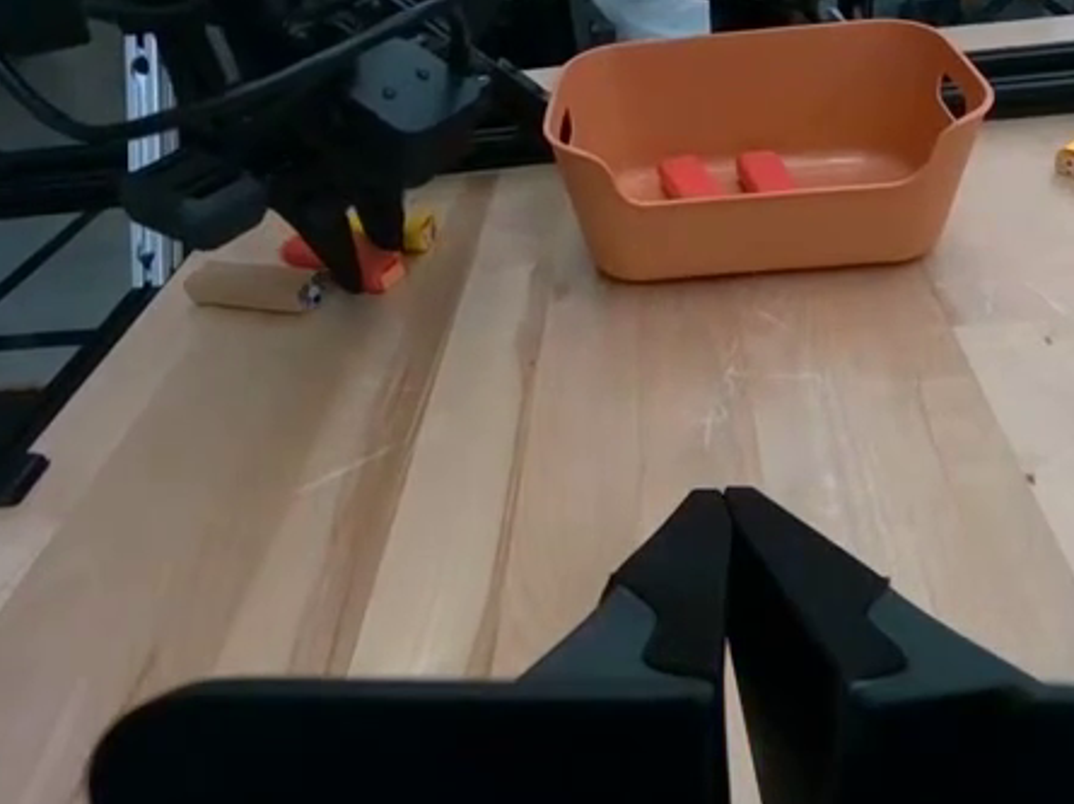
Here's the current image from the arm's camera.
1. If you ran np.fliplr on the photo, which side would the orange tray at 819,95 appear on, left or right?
Left
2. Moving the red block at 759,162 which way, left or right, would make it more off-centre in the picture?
Right
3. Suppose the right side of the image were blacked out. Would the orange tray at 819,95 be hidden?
Yes
